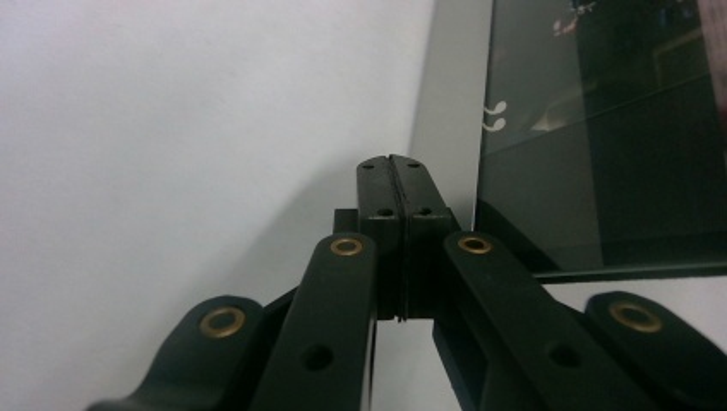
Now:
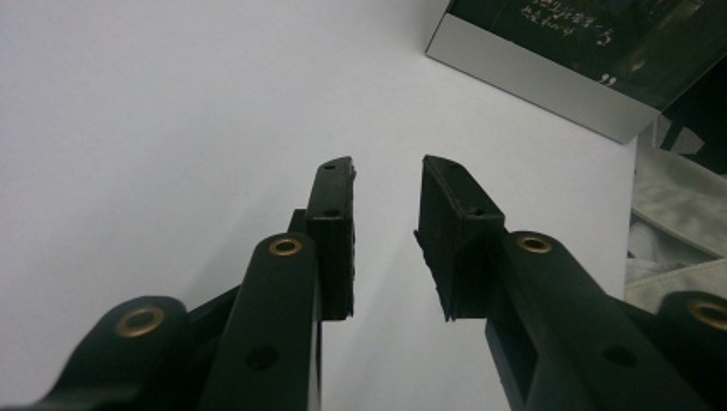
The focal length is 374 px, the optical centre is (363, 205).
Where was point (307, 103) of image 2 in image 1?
[272, 137]
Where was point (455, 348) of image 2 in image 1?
out of view
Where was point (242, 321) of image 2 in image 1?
on the gripper
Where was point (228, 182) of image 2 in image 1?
[87, 322]
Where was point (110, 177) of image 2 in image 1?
out of view
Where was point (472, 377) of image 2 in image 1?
out of view
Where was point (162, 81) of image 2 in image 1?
out of view
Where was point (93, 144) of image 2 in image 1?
out of view
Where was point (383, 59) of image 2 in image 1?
[409, 55]
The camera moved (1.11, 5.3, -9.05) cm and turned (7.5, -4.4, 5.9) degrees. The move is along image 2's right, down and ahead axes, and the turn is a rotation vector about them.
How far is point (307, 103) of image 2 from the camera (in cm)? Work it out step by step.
Same point in image 1: (272, 137)
Lens distortion: small
Without the rotation = (272, 137) rotated by (-7.5, 4.4, -5.9) degrees = (299, 195)
Shift in y = 195 - 103 = 92 px
Pixels from centre = 195 - 205 = -10 px
Depth = (focal length * move down - pixels from centre * move ahead) / shift = (374 * 5.3 - (-10) * (-9.05)) / 92 = (1982.2 - 90.5) / 92 = 1891.7 / 92 = 20.6 cm
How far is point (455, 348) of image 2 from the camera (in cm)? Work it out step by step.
Same point in image 1: out of view, so can't triangulate
Depth: about 16.6 cm
